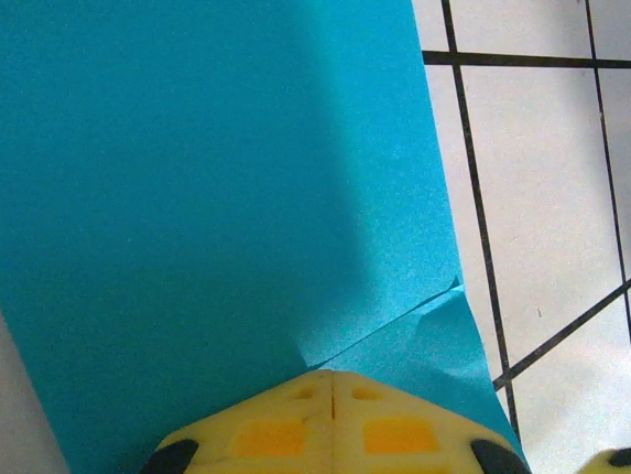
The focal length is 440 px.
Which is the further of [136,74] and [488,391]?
[488,391]

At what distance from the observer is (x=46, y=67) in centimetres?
6.7

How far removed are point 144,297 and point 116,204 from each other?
0.016 meters

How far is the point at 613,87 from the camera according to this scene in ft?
0.642

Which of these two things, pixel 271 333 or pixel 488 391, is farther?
pixel 488 391

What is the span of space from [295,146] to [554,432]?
14.0cm

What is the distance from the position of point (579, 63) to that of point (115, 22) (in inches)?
7.05

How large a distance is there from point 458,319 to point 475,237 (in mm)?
26

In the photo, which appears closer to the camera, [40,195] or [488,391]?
[40,195]

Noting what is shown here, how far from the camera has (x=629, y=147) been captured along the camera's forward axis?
204mm

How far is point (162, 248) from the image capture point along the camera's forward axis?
0.249 ft

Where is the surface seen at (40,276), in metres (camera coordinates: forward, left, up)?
(0.066, 0.042, -0.006)

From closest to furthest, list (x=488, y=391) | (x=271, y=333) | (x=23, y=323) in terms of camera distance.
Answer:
(x=23, y=323) < (x=271, y=333) < (x=488, y=391)

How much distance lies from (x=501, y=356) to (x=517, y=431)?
0.088 ft

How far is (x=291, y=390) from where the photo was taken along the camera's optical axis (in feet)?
0.268

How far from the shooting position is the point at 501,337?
137mm

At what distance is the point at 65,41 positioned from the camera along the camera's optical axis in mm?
69

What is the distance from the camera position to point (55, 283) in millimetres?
67

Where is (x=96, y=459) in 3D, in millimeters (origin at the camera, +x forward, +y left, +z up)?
(69, 35, -35)

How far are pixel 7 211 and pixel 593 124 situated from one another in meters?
0.206

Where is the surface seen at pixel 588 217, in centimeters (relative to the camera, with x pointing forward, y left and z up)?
(17.6, -11.2, 0.8)

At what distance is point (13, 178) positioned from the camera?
6.4 centimetres

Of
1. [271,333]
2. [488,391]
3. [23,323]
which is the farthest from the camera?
[488,391]
